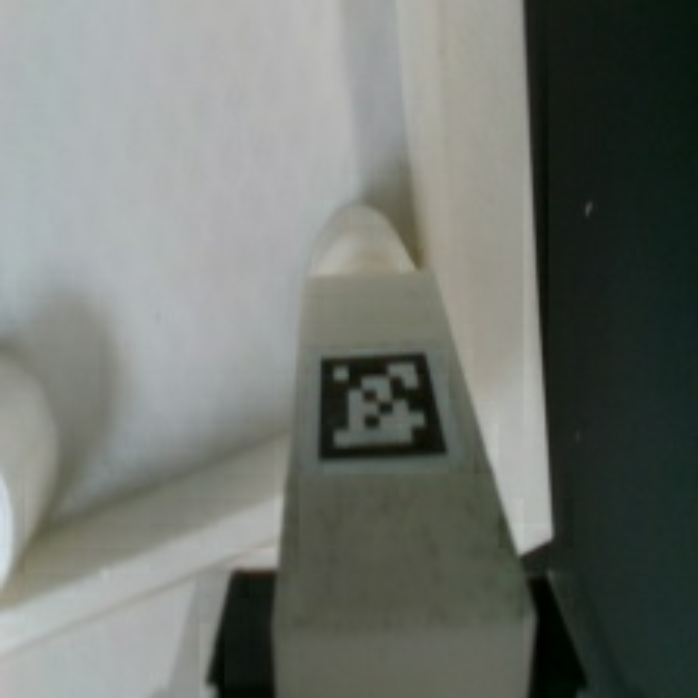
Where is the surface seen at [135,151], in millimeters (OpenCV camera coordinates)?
(-63, -31, 143)

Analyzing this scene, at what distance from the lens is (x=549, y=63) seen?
0.487 feet

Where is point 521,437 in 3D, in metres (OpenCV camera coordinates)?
(0.047, 0.015, 0.137)

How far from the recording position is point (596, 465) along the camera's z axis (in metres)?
0.170

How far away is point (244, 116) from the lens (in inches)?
5.65

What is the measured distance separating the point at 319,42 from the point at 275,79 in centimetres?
1.4

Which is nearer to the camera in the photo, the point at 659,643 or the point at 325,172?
the point at 325,172

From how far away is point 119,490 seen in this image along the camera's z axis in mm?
158

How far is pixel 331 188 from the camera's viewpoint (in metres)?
0.148

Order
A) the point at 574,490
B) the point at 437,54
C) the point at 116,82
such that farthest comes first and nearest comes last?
1. the point at 574,490
2. the point at 116,82
3. the point at 437,54

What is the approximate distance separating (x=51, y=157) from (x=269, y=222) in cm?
6.3

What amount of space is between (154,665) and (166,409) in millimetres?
43

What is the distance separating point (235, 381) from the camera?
15.5 cm

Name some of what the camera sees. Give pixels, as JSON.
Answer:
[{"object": "leg", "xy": [381, 437]}]

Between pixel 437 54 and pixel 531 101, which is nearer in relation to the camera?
pixel 437 54

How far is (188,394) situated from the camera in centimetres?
15.5

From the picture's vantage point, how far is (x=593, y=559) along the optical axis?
0.176 meters

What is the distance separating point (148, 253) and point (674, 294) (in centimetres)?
16.8
